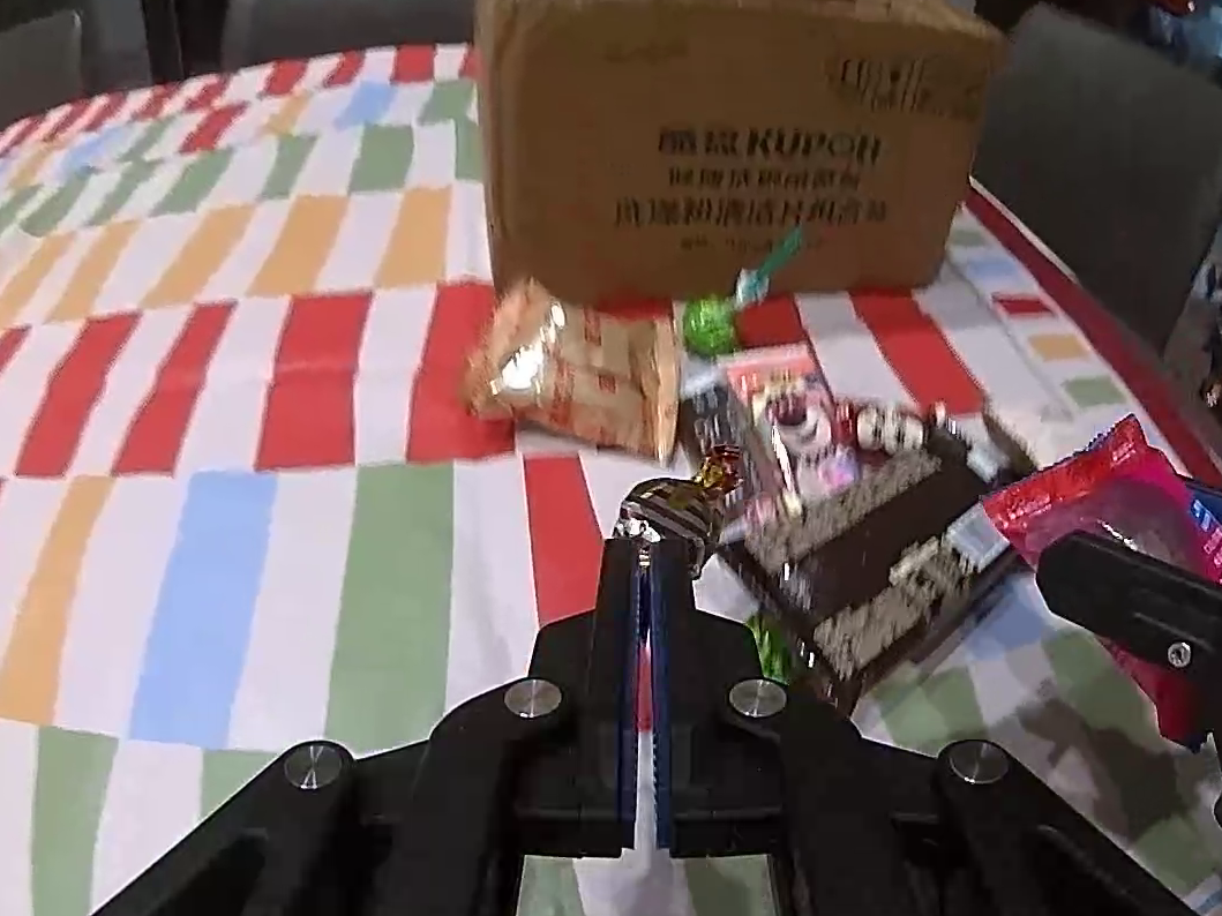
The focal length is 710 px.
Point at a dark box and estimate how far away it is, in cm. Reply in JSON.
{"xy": [870, 552], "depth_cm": 19.8}
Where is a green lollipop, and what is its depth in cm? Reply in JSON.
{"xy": [711, 324], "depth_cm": 30.1}
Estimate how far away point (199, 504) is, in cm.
22.9
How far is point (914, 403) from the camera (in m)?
0.303
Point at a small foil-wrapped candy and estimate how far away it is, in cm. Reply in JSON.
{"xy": [682, 504], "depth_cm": 15.3}
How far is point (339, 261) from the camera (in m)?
0.355
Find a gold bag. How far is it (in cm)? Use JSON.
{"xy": [575, 376], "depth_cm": 25.6}
